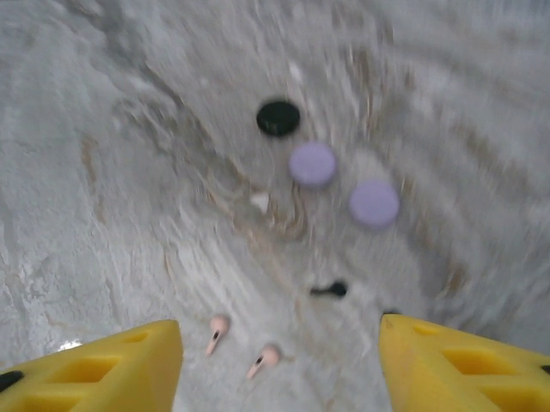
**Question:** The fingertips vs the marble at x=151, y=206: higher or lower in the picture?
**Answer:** The fingertips are lower in the picture.

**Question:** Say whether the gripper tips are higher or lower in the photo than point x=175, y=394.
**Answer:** In the photo, the gripper tips appear higher than point x=175, y=394.

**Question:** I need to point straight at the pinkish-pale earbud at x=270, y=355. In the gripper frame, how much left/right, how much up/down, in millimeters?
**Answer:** Shift 7 millimeters left and 170 millimeters down.

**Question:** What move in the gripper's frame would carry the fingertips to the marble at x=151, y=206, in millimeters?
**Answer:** Move 133 millimeters left, 82 millimeters down and 246 millimeters forward.

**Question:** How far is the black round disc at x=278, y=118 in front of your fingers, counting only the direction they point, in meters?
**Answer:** Around 0.302 meters to go.

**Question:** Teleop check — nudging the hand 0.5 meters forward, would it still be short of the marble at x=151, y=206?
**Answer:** no

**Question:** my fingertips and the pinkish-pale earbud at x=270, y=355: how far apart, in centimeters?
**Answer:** Roughly 21.6 centimeters.

